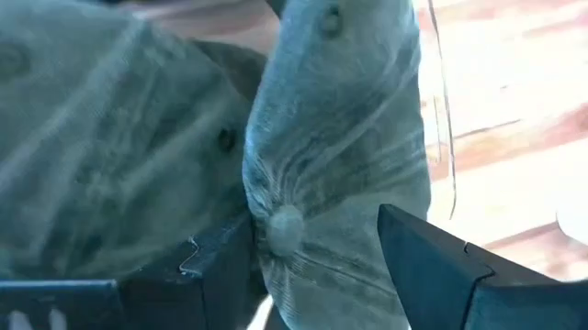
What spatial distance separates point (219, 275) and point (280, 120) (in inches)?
1.77

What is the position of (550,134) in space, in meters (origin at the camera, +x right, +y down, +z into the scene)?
(0.278, -0.036, 0.321)

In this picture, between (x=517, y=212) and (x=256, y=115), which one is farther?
(x=517, y=212)

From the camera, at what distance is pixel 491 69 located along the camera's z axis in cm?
29.2

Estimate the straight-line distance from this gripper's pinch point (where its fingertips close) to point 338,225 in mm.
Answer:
6

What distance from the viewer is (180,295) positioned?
0.050m

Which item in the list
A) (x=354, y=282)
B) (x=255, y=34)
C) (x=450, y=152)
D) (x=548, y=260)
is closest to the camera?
(x=354, y=282)

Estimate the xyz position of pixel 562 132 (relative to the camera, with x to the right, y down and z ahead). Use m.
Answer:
(0.293, -0.038, 0.323)

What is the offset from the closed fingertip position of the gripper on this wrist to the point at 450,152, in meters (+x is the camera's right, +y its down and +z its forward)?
(0.147, -0.034, 0.192)

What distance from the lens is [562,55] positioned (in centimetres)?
30.4

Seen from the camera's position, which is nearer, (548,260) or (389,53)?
(389,53)

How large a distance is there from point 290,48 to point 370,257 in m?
0.080

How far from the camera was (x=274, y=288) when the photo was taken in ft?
0.328

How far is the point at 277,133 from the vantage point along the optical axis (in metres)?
0.088

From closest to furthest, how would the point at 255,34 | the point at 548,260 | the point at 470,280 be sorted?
the point at 470,280
the point at 255,34
the point at 548,260

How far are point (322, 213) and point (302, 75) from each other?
0.049 metres

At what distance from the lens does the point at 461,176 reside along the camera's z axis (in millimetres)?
310

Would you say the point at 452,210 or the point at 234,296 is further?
the point at 452,210

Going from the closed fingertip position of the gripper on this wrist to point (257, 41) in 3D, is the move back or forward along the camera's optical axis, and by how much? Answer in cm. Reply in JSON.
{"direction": "forward", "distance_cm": 13.3}

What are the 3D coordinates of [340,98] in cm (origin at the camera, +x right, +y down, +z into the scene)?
(1.4, -2.2, 9.5)

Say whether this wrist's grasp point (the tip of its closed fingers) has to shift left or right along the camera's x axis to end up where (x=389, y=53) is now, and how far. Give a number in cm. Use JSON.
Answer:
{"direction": "right", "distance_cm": 2.1}

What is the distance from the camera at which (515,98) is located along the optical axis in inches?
11.96

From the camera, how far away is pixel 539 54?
0.981 feet

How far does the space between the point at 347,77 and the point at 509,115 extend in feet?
0.977

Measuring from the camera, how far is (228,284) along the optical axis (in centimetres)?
7.6

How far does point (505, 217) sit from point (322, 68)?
345 mm

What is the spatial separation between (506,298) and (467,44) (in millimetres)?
298
